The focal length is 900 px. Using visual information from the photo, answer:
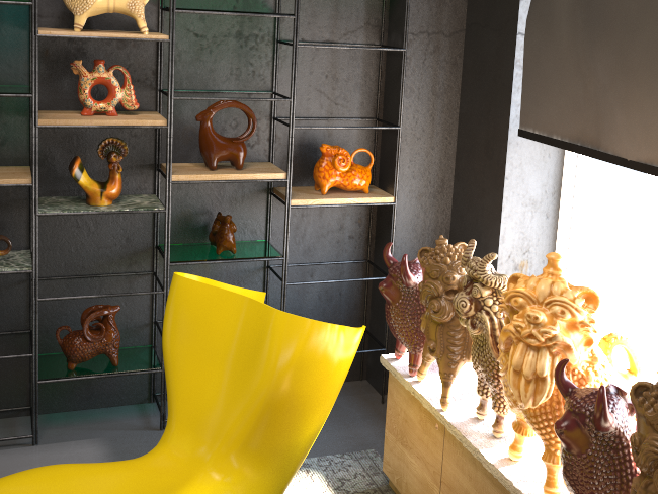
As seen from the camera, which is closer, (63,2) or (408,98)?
(63,2)

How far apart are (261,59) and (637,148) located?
1674 millimetres

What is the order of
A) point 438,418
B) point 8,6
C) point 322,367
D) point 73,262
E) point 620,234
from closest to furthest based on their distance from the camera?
1. point 322,367
2. point 438,418
3. point 8,6
4. point 73,262
5. point 620,234

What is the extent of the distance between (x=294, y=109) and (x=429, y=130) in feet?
2.24

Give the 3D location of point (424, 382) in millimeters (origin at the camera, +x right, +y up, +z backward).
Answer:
(327, -456, -3108)

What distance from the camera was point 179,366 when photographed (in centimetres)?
290

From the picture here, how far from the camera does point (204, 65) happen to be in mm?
3740

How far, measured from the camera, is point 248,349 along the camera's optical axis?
2750 mm

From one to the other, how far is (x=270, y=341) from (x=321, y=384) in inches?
8.4

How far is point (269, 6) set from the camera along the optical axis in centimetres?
376

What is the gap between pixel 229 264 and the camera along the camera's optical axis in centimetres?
402

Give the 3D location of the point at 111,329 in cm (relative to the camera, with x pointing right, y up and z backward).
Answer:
(-88, -33, -371)

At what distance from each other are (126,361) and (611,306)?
7.94ft

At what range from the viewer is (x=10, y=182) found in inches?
132

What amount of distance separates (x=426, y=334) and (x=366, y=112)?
4.69 feet

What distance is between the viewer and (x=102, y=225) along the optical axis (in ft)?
12.4

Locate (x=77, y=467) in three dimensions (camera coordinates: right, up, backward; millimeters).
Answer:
(-734, -638, -2720)

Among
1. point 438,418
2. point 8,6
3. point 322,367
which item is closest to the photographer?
point 322,367

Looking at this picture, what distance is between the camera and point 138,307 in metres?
3.93

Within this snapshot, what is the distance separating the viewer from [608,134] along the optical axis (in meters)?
3.01

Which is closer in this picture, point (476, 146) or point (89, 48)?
point (89, 48)

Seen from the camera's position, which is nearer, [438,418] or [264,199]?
[438,418]

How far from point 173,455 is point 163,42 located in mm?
1702
